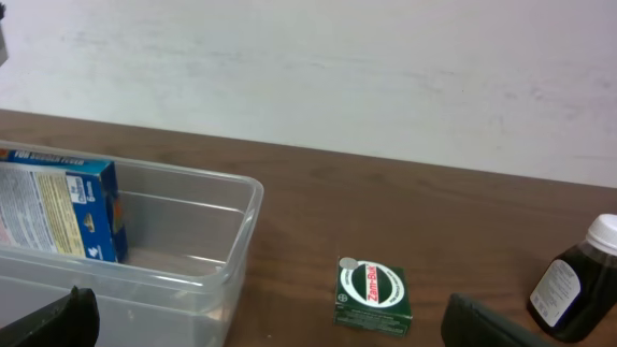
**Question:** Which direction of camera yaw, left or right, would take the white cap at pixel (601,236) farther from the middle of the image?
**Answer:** Left

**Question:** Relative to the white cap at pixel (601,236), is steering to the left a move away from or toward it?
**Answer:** Away from

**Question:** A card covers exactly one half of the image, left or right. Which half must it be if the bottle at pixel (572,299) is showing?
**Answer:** Left

